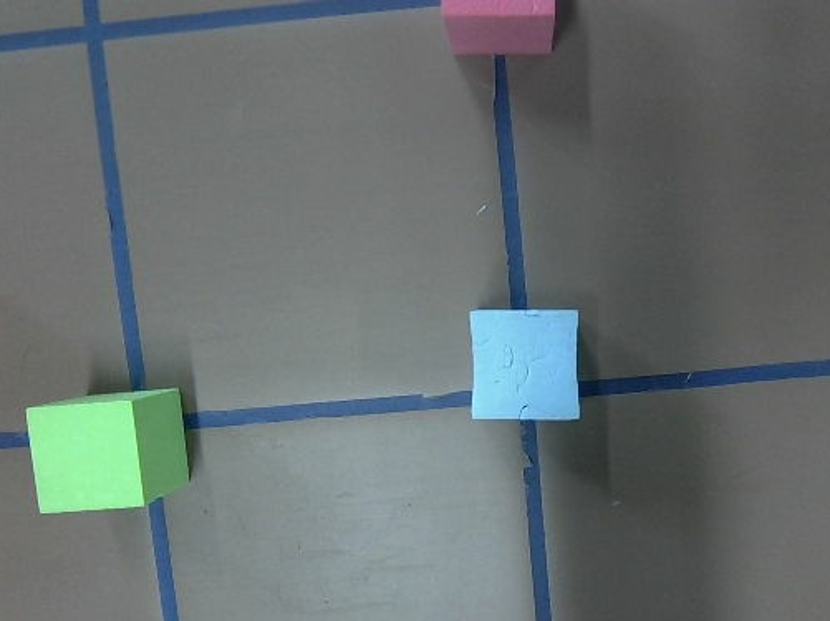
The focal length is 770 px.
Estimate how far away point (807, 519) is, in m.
0.480
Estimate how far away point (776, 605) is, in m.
0.487
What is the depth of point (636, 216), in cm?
46.3
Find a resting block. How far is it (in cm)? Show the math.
Location: (106, 451)
Endpoints: (102, 396), (114, 507)
Size in the image = sqrt((114 - 102)^2 + (507 - 396)^2) = 112 px
Physical size ≈ 6.2 cm
Depth = focal length * physical size / size in the image = 770 * 6.2 / 112 = 42.6 cm
